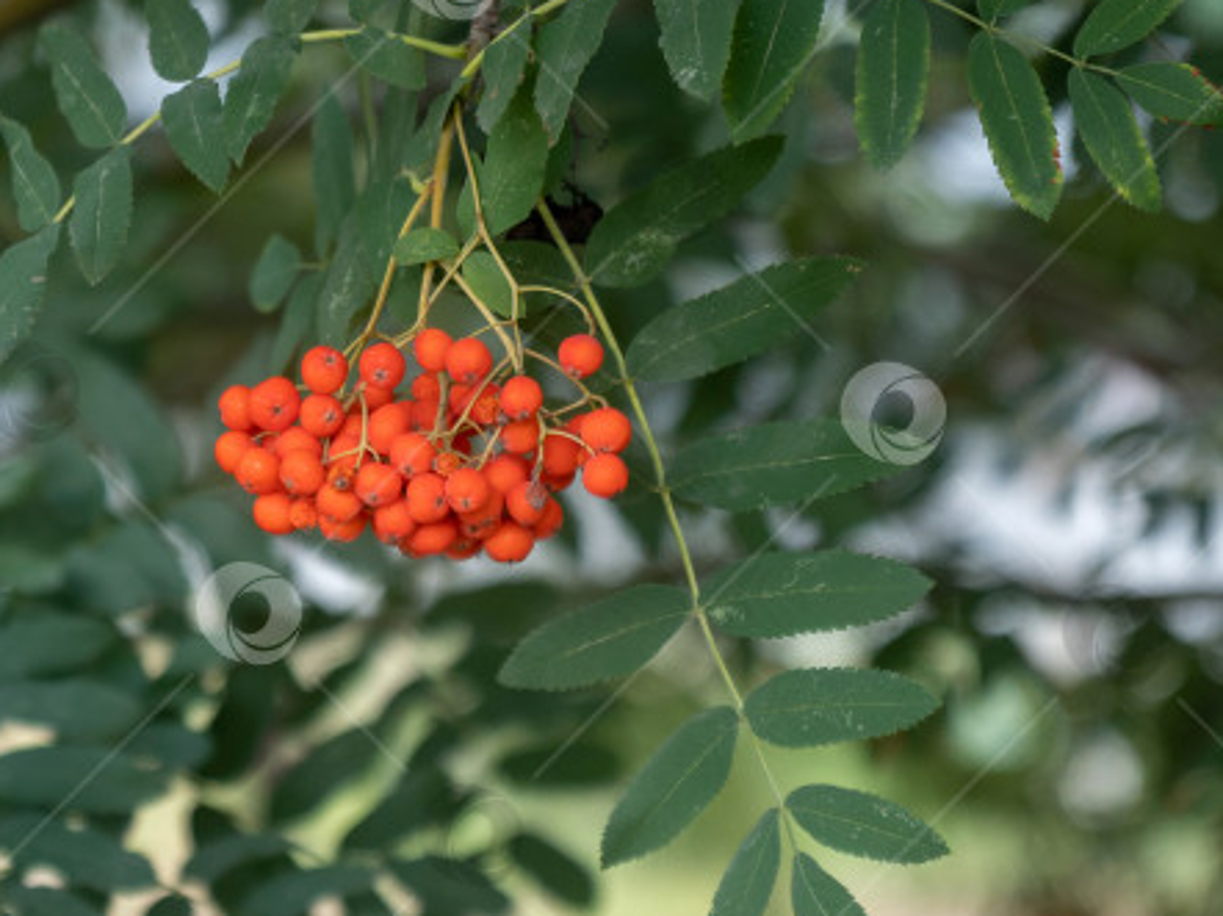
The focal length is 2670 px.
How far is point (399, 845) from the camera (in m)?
0.709
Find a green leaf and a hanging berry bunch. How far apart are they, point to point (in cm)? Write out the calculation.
Green leaf: at (737, 319), depth ≈ 53.2 cm
Hanging berry bunch: at (424, 449), depth ≈ 49.9 cm
Gap across the image ≈ 6.8 cm
Depth gap = 53.2 - 49.9 = 3.3 cm
Straight-line distance = sqrt(gap across the image^2 + depth gap^2) = sqrt(6.8^2 + 3.3^2) = 7.6 cm
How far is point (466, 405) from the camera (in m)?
0.507
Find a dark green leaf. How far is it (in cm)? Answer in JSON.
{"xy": [812, 593], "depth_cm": 51.6}
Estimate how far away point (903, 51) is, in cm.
51.1
